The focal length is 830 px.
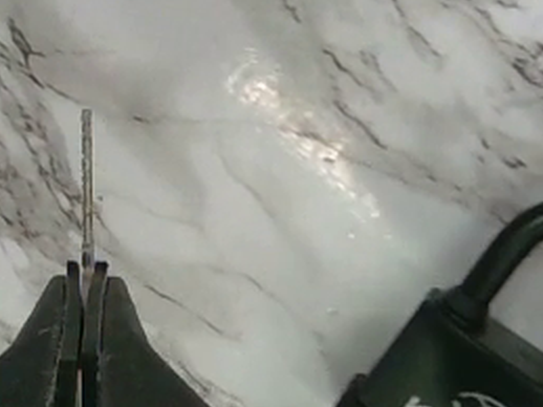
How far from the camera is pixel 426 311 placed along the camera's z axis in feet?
0.664

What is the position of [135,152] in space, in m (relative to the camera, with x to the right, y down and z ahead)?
(-0.041, -0.016, 0.246)

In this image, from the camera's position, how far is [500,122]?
210mm

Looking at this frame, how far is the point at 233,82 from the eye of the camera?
0.231 m

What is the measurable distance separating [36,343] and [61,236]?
0.160 m

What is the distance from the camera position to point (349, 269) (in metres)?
0.230

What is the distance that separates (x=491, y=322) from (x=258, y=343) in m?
0.065

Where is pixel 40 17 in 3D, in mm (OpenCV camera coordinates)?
(-72, -58, 249)

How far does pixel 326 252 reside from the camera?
231mm

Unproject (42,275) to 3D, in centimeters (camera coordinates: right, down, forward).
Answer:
(-7.6, 2.4, 26.7)

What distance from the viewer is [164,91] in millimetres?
239

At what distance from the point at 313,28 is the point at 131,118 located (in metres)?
0.061

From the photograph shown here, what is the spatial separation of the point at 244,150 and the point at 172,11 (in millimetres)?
45

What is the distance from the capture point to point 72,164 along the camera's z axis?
0.255 meters

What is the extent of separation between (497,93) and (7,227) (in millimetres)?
158

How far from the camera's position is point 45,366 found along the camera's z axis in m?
0.097

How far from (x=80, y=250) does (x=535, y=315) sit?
0.437ft

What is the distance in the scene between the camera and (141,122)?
0.799 feet
